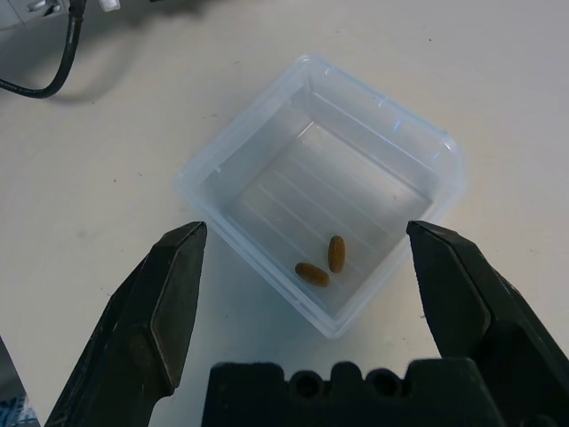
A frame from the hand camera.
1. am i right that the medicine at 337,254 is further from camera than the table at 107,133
No
